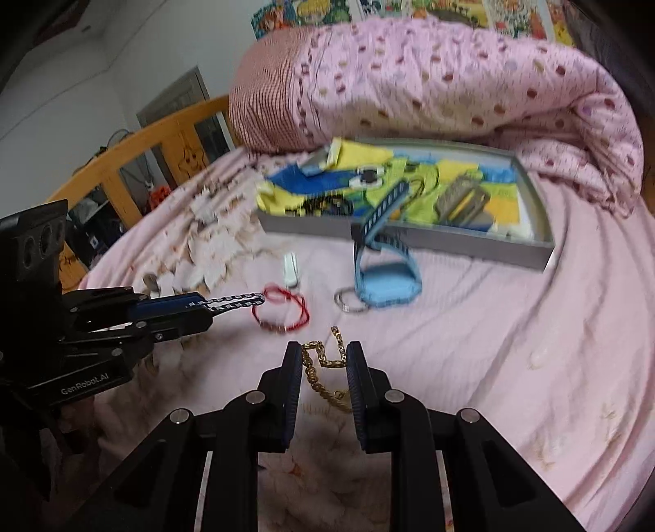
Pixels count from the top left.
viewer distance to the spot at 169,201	0.437 meters
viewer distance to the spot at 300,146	0.507 meters
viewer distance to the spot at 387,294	0.200 meters
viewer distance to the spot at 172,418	0.063 meters
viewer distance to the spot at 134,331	0.114 meters
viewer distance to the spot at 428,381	0.150 meters
